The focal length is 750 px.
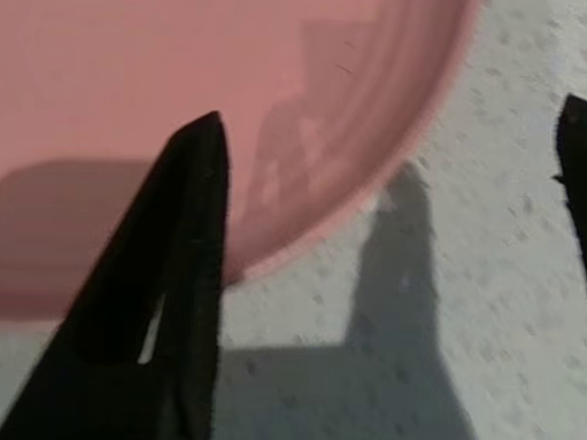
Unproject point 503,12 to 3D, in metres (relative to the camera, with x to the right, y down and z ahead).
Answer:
(0.064, -0.063, 0.218)

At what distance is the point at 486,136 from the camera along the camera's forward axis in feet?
0.689

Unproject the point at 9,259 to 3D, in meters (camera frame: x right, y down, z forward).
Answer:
(-0.068, 0.009, 0.187)

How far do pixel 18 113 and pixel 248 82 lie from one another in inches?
2.34

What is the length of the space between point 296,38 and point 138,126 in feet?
0.157

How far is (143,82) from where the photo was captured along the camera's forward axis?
0.198 m

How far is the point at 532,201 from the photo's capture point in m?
0.206

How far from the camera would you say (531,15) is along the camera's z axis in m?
0.219

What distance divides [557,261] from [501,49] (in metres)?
0.065

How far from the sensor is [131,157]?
0.634ft

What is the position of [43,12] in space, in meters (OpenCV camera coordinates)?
(-0.067, -0.056, 0.200)

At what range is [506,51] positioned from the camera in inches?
8.53

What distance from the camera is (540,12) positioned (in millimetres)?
219

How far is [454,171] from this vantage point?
20.6 centimetres

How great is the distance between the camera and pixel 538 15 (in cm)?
21.9
